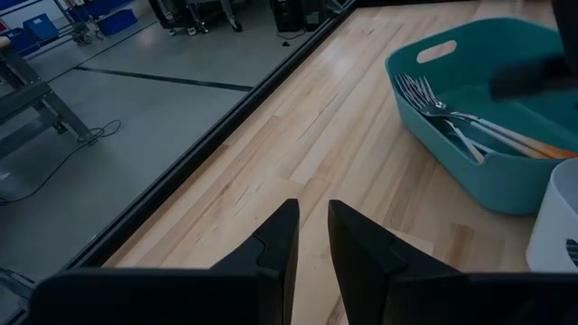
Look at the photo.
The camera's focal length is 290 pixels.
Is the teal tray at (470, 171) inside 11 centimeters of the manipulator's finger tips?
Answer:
no
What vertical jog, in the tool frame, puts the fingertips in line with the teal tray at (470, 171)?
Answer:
down 3.2 centimeters
